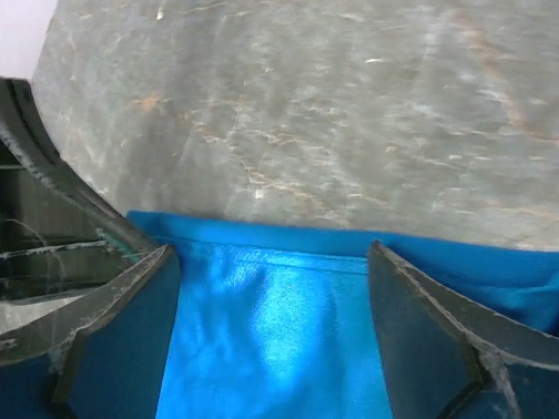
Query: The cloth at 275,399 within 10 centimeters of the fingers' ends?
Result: yes
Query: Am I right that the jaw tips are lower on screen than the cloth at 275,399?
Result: no
